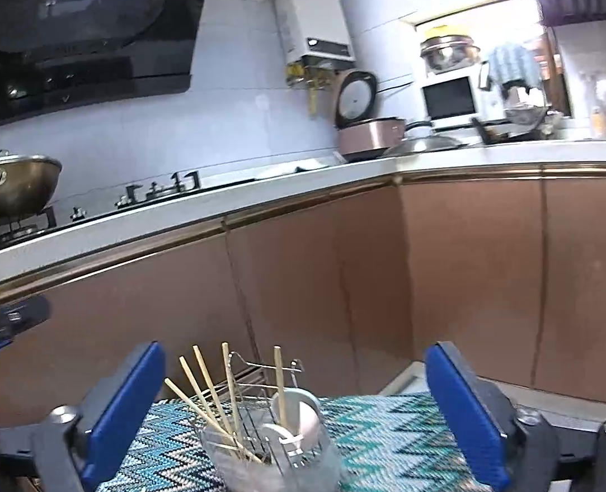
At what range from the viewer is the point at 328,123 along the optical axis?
5.224 ft

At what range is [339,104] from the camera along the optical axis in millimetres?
1466

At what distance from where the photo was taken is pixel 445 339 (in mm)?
1042

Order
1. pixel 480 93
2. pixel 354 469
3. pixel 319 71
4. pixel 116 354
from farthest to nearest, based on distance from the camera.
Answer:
1. pixel 319 71
2. pixel 480 93
3. pixel 116 354
4. pixel 354 469

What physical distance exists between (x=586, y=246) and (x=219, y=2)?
157.7cm

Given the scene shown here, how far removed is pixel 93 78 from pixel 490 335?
1.440 m

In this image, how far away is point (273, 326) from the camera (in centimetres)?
74.2

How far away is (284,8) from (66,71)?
3.302 feet

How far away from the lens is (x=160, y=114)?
108.0cm

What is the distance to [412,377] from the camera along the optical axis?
3.815 feet

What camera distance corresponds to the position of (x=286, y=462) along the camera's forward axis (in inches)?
10.91

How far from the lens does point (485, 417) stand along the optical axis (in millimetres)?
72

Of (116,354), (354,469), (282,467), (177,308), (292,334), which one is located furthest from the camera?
(292,334)

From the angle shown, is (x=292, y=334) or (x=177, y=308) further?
(x=292, y=334)

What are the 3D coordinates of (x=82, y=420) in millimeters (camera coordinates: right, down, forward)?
(-59, 47, 70)

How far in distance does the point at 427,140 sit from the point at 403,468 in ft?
3.112

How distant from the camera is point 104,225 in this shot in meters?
0.492

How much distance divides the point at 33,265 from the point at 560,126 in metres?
1.534

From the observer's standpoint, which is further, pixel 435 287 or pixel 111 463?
pixel 435 287

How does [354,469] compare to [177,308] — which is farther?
[177,308]

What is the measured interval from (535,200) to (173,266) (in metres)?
0.842

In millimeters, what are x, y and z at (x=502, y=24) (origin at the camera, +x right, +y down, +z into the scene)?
(871, -960, 1082)

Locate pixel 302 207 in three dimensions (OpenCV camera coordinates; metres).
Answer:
(-0.001, -0.086, 0.777)
